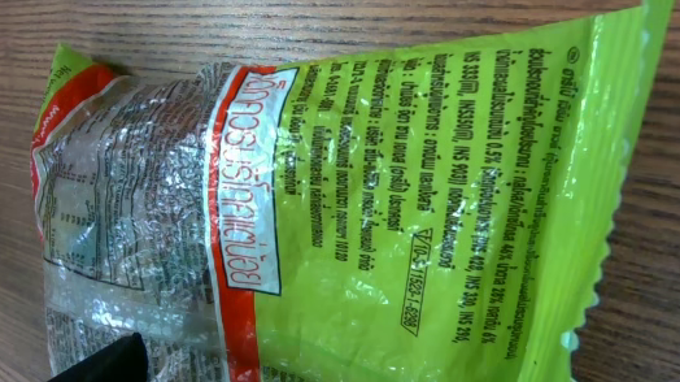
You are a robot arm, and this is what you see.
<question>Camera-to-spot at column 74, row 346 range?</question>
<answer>Approx. 11.3 centimeters.</answer>
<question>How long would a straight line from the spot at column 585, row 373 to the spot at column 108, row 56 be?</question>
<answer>Approx. 16.7 centimeters.</answer>
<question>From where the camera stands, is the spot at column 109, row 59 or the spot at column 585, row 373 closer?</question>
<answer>The spot at column 585, row 373.</answer>
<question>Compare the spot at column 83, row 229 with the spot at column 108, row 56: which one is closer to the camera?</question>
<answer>The spot at column 83, row 229.</answer>
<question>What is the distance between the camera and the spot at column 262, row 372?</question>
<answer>Approx. 9.0 centimeters.</answer>
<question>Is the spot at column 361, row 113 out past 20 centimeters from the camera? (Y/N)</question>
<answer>N.</answer>
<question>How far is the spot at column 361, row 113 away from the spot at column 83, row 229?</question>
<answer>Approx. 7.8 centimeters.</answer>
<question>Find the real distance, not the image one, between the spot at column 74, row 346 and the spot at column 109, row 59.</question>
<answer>Approx. 9.5 centimeters.</answer>
